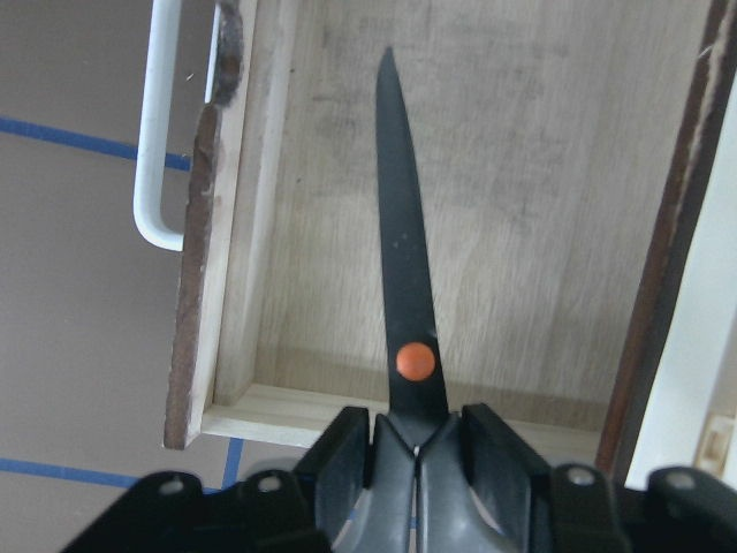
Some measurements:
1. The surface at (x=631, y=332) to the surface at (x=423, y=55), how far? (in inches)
6.4 in.
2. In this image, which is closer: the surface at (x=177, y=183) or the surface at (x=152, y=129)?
The surface at (x=152, y=129).
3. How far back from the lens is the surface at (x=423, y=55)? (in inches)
10.5 in.
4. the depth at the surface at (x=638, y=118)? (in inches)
10.5 in.
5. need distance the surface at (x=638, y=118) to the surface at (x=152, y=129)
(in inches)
9.2 in.
